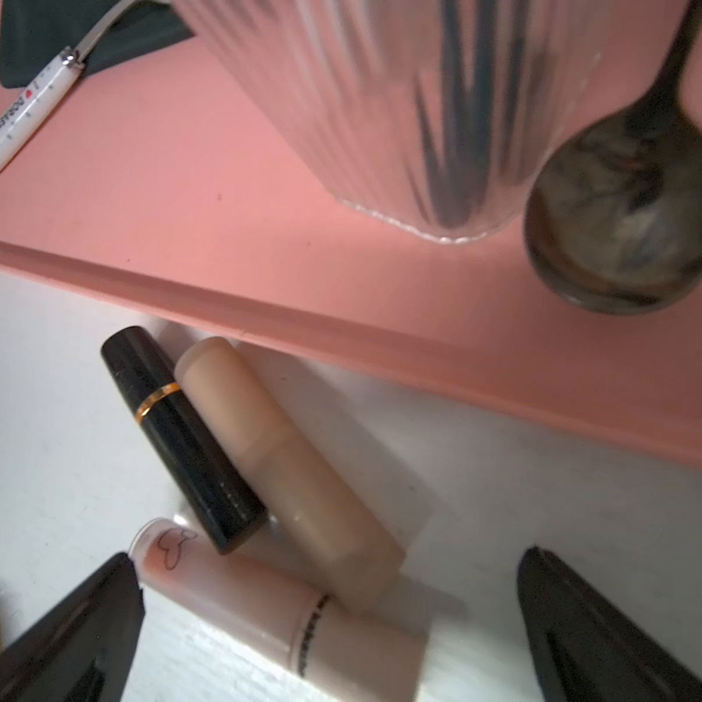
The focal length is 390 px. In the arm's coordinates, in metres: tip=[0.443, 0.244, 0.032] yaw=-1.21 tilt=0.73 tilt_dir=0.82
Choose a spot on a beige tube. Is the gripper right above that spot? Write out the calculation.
Beige tube: pixel (332, 525)
Where the gripper would land: (338, 565)
Offset right in the image ≈ -0.002 m
Offset up in the image ≈ 0.009 m
Image right, in the arm's axes = (cos(yaw), sin(yaw)) = (cos(-1.21), sin(-1.21)) = (0.353, -0.936)
Image up, in the arm's axes = (-sin(yaw), cos(yaw)) = (0.936, 0.353)
Move = offset right × image right + offset up × image up = -0.002 × (0.353, -0.936) + 0.009 × (0.936, 0.353) = (0.008, 0.005) m
Goal = tip + move = (0.443, 0.244) + (0.008, 0.005) = (0.451, 0.249) m
Distance to move = √(0.008² + 0.005²) = 0.009 m
Lined up (within 0.02 m)? 0.009 < 0.02, so yes
